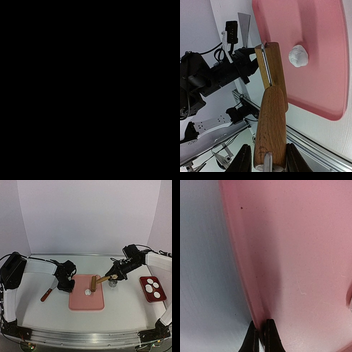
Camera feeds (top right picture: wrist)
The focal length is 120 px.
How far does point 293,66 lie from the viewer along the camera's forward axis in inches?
11.10

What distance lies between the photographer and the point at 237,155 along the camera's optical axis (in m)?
0.07

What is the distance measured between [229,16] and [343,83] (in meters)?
0.48

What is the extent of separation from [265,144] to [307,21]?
0.686 feet

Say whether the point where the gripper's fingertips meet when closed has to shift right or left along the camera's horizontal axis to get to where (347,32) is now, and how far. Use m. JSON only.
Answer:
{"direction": "right", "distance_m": 0.116}

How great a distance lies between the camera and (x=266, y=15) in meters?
0.27

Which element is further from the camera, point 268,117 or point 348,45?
point 348,45

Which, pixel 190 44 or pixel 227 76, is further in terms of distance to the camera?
pixel 190 44

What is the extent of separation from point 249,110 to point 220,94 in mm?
246

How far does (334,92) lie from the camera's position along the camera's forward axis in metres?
0.21

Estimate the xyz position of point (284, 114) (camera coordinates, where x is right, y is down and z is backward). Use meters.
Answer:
(0.017, 0.027, -0.113)

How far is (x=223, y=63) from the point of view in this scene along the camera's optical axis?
0.29m

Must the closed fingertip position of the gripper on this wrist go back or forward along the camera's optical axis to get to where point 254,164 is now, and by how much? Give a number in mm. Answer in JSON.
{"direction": "back", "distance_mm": 26}

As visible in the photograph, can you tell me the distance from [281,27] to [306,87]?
148 millimetres

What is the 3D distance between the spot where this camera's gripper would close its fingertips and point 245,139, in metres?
1.00

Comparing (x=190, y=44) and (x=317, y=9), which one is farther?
(x=190, y=44)

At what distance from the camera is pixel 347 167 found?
240mm

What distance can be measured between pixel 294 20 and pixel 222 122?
52.2cm

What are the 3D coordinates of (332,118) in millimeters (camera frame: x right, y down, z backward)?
(148, 72, -243)

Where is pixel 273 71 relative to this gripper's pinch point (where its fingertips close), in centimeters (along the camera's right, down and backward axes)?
(0.3, -6.9, -5.5)

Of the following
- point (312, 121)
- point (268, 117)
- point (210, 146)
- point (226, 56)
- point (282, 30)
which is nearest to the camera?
point (268, 117)

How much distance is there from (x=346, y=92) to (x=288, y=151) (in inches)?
6.97

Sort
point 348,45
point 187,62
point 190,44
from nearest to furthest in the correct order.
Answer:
point 348,45 → point 187,62 → point 190,44

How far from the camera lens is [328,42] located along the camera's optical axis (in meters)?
0.18

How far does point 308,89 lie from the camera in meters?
0.28

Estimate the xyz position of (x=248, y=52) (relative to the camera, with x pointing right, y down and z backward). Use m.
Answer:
(-0.042, -0.082, -0.295)

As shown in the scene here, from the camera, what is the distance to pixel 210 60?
671 millimetres
